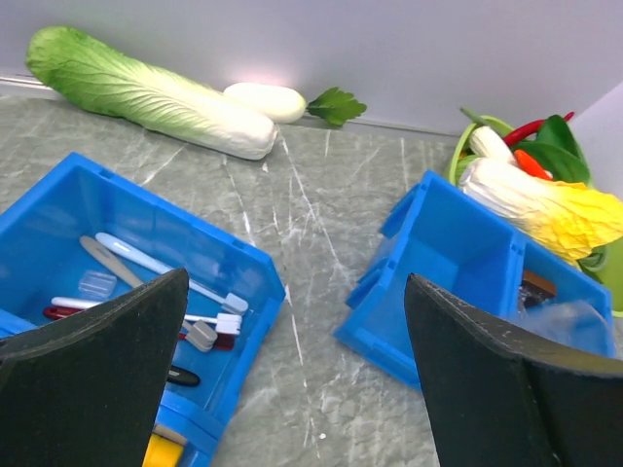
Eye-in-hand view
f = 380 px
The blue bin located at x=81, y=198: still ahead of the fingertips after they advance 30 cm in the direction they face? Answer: No.
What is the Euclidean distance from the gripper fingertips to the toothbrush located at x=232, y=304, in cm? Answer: 28.3
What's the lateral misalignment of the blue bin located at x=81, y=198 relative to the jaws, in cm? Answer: 22.1 to the left
